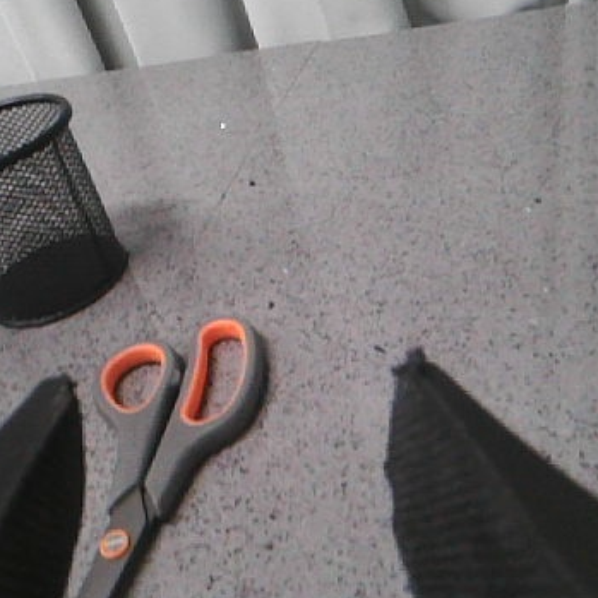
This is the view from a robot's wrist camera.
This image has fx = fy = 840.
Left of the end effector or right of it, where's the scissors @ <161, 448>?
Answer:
Should be left.
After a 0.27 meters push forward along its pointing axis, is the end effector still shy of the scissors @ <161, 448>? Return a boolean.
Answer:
false
